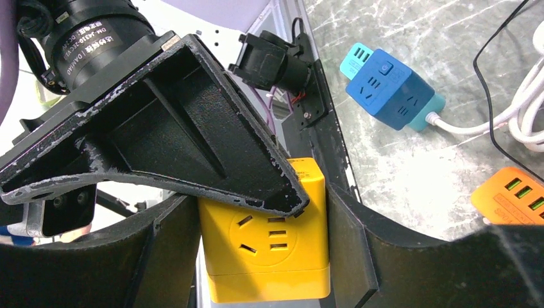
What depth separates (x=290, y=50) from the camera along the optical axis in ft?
1.819

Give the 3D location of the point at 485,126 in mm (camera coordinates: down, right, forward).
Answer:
(-24, 197, 260)

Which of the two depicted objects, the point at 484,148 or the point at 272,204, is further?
the point at 484,148

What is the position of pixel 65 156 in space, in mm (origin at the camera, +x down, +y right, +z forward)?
(2, -86, 112)

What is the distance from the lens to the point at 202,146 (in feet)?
0.369

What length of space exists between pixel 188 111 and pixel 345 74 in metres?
0.350

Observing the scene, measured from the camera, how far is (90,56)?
0.133 metres

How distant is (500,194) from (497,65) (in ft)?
0.463

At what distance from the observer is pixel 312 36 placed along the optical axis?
1.787ft

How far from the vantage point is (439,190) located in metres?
0.317

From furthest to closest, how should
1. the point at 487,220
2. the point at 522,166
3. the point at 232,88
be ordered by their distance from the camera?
the point at 487,220 → the point at 522,166 → the point at 232,88

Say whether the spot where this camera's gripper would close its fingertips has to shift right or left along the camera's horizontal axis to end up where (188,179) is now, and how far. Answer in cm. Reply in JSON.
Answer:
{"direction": "left", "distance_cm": 3.1}

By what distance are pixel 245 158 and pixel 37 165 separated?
0.081 m

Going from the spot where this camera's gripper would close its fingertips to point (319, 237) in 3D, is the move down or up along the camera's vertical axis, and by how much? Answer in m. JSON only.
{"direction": "down", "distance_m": 0.019}

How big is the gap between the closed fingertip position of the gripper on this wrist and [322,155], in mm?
330

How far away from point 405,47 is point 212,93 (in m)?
0.357

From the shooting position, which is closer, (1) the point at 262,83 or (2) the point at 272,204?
(2) the point at 272,204

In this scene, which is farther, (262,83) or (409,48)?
(262,83)

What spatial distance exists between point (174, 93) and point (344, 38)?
0.430 meters

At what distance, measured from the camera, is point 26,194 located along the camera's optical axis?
4.22 inches

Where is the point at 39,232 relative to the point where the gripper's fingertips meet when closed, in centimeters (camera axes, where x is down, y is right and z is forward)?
(2.8, -13.3, 1.2)

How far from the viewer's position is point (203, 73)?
0.112 meters

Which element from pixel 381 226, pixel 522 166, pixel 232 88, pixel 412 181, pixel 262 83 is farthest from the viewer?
pixel 262 83

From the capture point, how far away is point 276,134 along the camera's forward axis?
22.73 inches

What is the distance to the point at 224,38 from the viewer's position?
42.4cm

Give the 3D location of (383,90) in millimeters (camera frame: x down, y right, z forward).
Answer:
(-65, 112, 291)

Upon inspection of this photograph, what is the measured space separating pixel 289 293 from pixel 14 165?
0.125m
